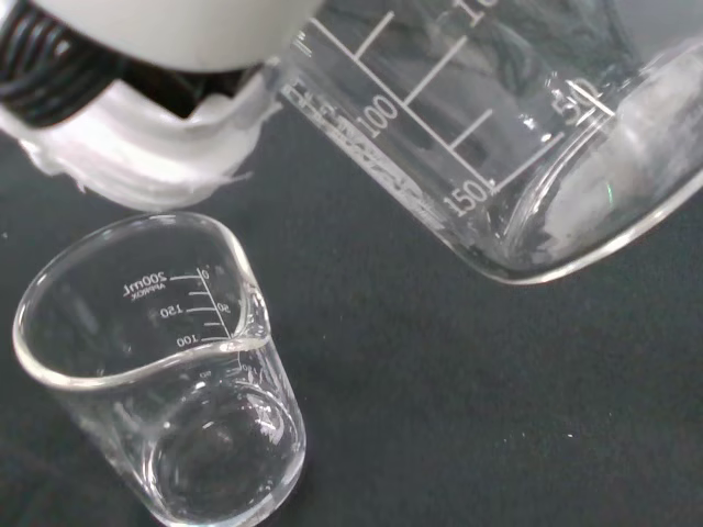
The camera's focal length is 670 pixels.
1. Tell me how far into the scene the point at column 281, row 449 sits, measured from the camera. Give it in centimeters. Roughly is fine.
~26 cm
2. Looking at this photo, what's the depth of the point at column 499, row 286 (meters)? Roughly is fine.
~0.31 m
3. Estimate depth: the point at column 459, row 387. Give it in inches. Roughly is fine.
~11 in
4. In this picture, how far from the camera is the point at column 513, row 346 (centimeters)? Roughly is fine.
~28 cm
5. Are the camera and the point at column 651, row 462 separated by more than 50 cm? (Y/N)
N
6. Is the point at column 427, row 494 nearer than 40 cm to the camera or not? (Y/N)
Y
